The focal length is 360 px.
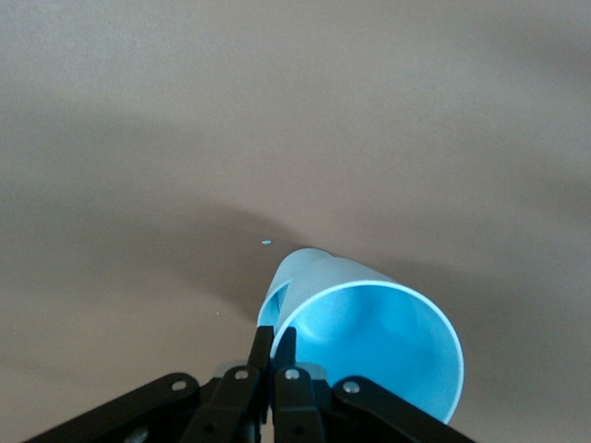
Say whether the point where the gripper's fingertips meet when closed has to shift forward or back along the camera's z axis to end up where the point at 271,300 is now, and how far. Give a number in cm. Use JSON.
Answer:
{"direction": "forward", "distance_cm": 9.2}

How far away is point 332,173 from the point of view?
11.24 inches

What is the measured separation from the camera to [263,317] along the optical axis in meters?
0.24

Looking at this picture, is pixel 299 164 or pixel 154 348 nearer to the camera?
pixel 299 164

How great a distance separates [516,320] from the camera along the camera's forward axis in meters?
0.32

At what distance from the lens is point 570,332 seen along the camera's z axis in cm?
32.8

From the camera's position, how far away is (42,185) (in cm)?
28.4

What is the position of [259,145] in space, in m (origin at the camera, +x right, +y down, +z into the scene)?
(-0.031, -0.062, 0.279)

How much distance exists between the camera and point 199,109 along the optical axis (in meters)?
0.27

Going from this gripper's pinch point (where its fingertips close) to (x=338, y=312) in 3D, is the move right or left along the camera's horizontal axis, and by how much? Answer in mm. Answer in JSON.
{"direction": "right", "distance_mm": 37}

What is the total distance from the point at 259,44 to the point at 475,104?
170 millimetres

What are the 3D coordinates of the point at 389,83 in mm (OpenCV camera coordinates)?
(69, -107, 269)

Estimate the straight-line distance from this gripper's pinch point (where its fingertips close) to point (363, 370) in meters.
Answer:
0.06

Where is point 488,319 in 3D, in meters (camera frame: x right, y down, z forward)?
(0.173, 0.086, 0.322)

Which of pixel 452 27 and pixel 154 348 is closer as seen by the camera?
pixel 452 27

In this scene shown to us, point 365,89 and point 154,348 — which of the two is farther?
point 154,348

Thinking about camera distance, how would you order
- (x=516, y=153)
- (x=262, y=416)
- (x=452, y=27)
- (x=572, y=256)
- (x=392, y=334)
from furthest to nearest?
(x=572, y=256)
(x=516, y=153)
(x=452, y=27)
(x=392, y=334)
(x=262, y=416)

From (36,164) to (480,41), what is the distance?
35.3cm

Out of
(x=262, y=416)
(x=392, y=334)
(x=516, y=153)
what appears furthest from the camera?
(x=516, y=153)

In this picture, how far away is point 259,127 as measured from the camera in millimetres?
275

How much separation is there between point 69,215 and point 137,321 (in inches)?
4.19

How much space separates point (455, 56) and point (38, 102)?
31.6 centimetres

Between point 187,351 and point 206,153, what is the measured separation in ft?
0.59

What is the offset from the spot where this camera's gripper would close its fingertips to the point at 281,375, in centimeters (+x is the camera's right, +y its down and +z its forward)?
(0.5, -1.3, -4.6)

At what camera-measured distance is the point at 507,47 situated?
26.4 centimetres

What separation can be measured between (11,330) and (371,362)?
1.047ft

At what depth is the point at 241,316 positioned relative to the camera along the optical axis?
31.6cm
